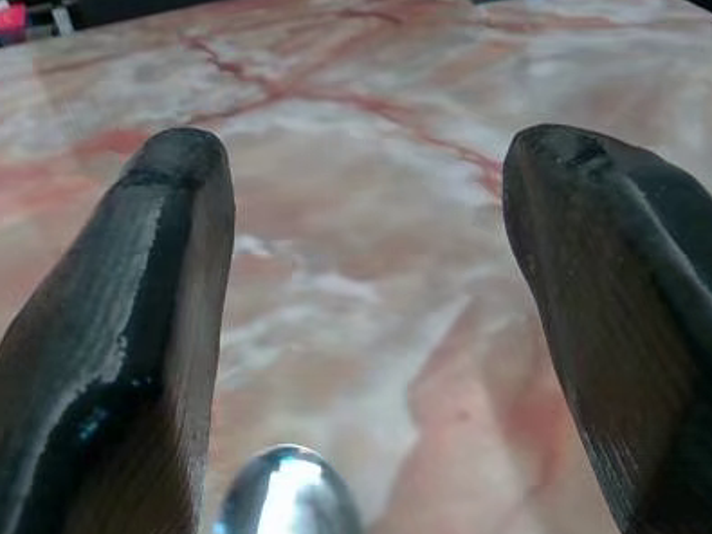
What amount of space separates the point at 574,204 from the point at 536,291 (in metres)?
0.02

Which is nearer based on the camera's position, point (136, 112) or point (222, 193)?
point (222, 193)

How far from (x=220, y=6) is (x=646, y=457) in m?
0.76

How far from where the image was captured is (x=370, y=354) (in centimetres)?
25.7

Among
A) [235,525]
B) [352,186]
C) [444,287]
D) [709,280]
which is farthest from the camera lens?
[352,186]

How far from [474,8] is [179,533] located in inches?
22.39

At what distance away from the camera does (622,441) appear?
0.07 metres

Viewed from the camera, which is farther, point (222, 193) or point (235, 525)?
point (235, 525)

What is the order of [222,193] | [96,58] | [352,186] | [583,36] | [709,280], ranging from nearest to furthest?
[709,280], [222,193], [352,186], [583,36], [96,58]

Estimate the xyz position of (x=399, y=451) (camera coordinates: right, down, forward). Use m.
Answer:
(0.012, 0.054, 0.221)

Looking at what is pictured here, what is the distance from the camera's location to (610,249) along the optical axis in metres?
0.07

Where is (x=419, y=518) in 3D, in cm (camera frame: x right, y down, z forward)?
(1.6, 6.6, 20.1)

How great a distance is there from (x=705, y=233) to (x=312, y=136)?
36.6 cm

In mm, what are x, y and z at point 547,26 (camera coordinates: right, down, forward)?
(131, -167, 510)

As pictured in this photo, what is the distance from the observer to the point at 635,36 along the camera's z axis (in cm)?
46.5

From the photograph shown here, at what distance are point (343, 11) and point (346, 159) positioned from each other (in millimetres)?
303

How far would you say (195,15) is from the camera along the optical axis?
0.73 m

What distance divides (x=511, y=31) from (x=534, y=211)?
0.46 metres

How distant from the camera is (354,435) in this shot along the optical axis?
0.749ft

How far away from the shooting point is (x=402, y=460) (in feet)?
0.71

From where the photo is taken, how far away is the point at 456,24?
551mm

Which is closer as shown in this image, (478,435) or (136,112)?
(478,435)

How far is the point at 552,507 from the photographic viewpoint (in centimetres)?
19.9
